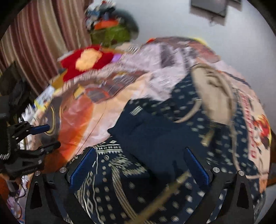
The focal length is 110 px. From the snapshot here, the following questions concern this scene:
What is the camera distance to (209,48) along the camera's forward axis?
1.405ft

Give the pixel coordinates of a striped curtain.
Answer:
[34,39]

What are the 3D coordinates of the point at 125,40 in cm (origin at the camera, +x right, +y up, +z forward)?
(-20.2, 113.4, 128.4)

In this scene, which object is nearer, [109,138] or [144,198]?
[144,198]

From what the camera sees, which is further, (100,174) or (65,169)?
(100,174)

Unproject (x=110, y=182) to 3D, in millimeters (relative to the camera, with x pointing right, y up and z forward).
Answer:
(-54, -127, 168)

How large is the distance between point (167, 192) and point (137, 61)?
0.47 metres

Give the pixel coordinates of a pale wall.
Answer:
[172, 22]

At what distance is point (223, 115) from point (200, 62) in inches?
13.17

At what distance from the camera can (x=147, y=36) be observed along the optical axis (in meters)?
1.21

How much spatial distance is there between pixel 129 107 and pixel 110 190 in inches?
8.36

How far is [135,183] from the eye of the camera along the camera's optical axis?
167 millimetres

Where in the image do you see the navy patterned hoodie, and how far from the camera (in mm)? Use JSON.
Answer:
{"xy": [172, 138], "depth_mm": 206}

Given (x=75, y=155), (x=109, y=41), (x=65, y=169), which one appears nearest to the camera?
(x=65, y=169)

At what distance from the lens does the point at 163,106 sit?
272 mm

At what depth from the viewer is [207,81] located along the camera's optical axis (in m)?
0.25

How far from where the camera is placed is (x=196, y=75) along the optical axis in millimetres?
281

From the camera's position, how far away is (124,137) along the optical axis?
23.9 centimetres

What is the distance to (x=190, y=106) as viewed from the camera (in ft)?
0.76

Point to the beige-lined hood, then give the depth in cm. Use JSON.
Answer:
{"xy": [212, 93], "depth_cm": 23.7}

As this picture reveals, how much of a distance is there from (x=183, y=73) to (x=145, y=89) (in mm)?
201
